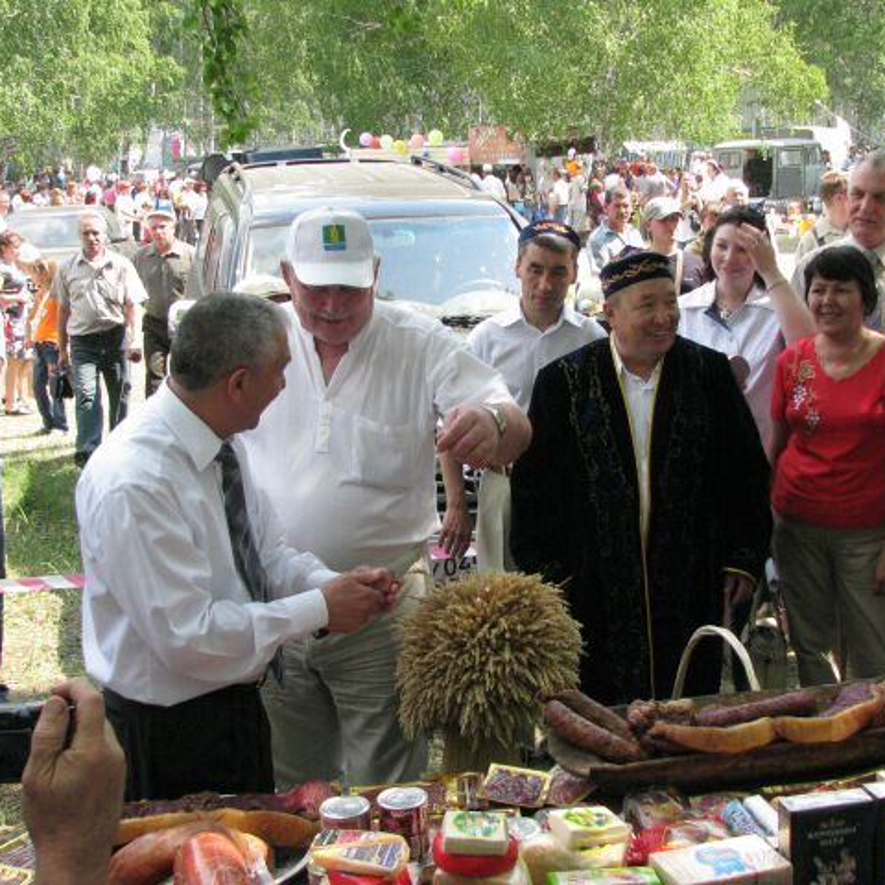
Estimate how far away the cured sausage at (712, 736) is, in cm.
289.6
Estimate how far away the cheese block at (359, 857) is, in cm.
241.6
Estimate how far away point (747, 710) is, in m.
3.037
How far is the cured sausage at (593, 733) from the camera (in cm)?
292.4
